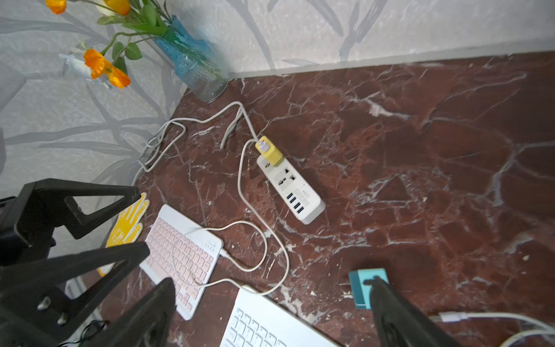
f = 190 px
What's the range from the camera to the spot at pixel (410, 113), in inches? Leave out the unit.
13
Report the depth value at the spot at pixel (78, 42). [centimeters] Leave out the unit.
53
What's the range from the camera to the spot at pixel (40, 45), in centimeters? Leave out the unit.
49
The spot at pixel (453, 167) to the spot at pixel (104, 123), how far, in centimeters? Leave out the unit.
86
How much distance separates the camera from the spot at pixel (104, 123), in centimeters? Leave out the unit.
61
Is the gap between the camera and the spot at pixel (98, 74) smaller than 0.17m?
No
